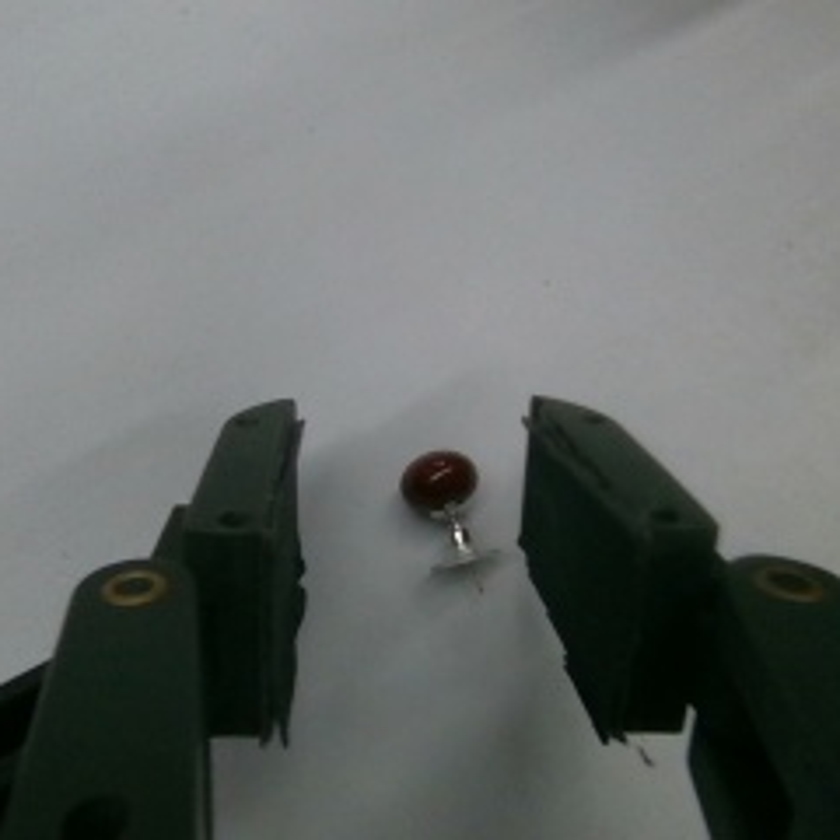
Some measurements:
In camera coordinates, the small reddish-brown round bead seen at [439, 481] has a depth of 0.111 m.
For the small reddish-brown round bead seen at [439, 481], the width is 0.011 m.
